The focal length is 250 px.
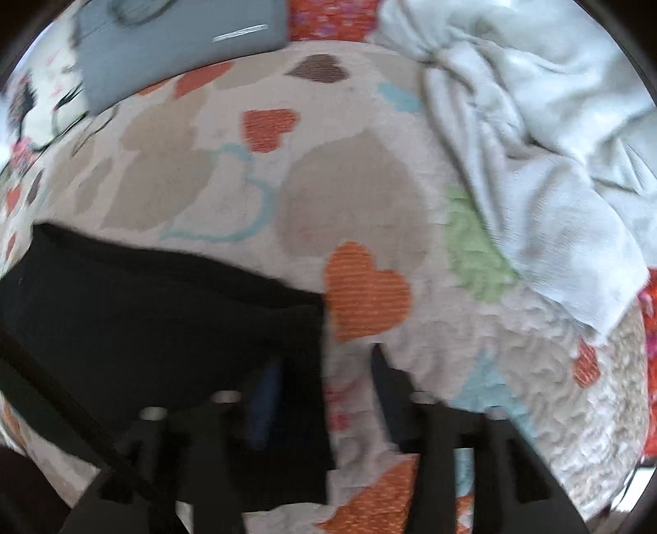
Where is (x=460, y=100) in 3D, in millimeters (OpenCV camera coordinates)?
(120, -162, 155)

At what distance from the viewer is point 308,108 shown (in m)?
0.197

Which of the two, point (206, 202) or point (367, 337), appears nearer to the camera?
point (367, 337)

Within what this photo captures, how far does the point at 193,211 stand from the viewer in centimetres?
16.4

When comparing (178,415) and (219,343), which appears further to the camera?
(219,343)

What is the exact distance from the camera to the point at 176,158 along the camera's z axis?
18.2 cm

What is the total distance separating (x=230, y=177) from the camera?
0.175 meters

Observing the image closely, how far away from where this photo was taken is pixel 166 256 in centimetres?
14.6

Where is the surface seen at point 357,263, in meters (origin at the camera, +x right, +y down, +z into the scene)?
(0.020, -0.012, 0.153)

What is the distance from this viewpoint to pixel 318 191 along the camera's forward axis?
0.171m

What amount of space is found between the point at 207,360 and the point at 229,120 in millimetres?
213

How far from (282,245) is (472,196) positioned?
0.150m

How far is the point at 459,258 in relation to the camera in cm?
15.2

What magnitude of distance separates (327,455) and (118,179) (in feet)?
0.962

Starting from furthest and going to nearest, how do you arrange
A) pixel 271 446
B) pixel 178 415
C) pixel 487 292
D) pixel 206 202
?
pixel 206 202
pixel 487 292
pixel 271 446
pixel 178 415

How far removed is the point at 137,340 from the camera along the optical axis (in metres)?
0.127

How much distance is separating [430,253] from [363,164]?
85 millimetres

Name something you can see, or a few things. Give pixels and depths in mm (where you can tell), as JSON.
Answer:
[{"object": "white blanket", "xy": [534, 144]}, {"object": "pants", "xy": [144, 312], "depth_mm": 133}, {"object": "quilt", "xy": [370, 197], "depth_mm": 168}]
